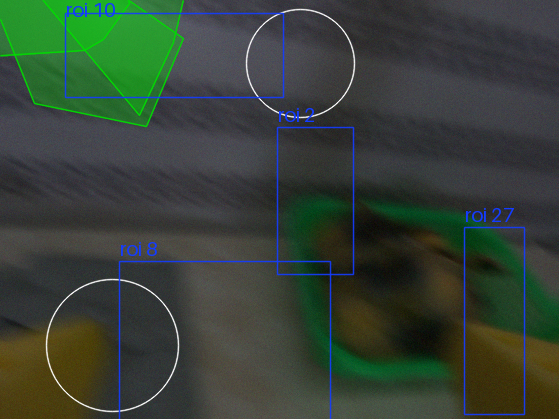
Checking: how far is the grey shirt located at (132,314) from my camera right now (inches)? approx. 15.5 in
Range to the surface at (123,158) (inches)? approx. 18.2 in
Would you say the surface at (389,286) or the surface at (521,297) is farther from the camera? the surface at (521,297)
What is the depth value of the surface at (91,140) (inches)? approx. 17.1 in
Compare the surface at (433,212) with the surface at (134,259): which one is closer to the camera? the surface at (134,259)
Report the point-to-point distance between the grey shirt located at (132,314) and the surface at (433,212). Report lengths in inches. approx. 19.1 in
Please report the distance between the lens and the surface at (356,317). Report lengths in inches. approx. 16.7 in
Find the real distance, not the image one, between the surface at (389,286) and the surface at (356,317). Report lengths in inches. approx. 2.2 in
